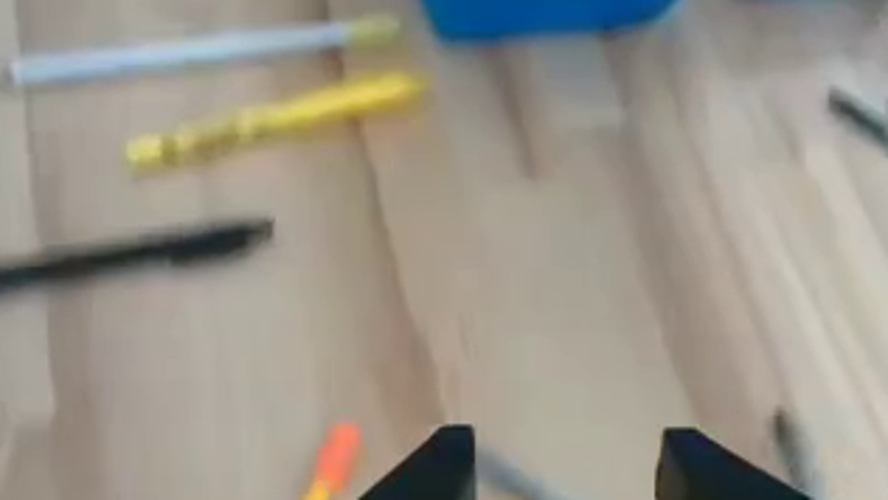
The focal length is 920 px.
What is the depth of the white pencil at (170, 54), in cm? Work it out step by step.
Physical span ~ 17.2 cm
Edge pixels: (6, 73), (397, 29)
Span in the image = sqrt((397 - 6)**2 + (73 - 29)**2) = 393 px
Distance from the camera = focal length * physical span / span in the image = 920 * 17.2 / 393 = 40.3 cm
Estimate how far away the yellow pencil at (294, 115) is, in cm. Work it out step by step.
Physical span ~ 13.5 cm
Edge pixels: (127, 161), (420, 82)
Span in the image = sqrt((420 - 127)**2 + (161 - 82)**2) = 303 px
Distance from the camera = focal length * physical span / span in the image = 920 * 13.5 / 303 = 41.0 cm
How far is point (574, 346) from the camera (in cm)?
39.7
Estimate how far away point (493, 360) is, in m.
0.385
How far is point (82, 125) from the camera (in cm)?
38.2
